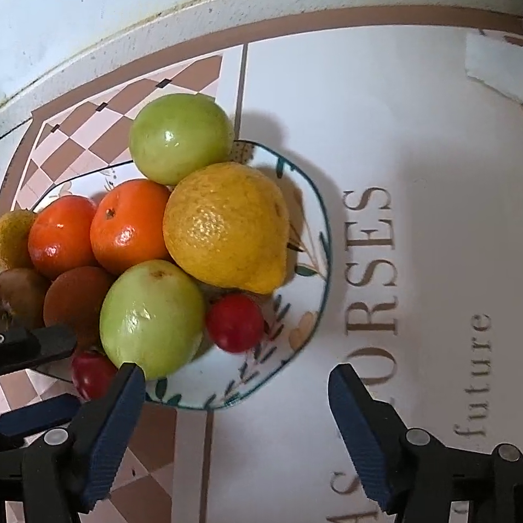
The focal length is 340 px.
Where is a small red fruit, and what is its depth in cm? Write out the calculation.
Pixel: (234, 321)
Endpoints: (224, 294), (245, 353)
Size in pixels = √((245 − 224)² + (353 − 294)²) = 63 px
Real size ≈ 3.1 cm
Depth = focal length × real size / size in pixels = 340 × 3.1 / 63 = 16.7 cm
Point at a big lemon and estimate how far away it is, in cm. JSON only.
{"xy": [227, 227], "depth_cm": 14.2}
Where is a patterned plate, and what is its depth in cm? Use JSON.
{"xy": [311, 260], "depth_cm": 16.5}
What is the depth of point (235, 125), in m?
0.235
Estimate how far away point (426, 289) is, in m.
0.159
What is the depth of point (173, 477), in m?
0.184
